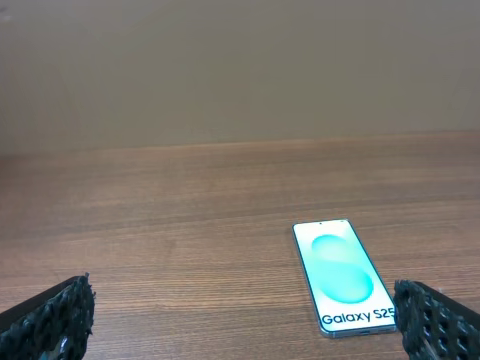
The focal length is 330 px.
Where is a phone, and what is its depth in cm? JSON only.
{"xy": [348, 293], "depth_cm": 29.9}
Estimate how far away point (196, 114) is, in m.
0.60
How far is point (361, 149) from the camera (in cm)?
57.6
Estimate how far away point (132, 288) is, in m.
0.32
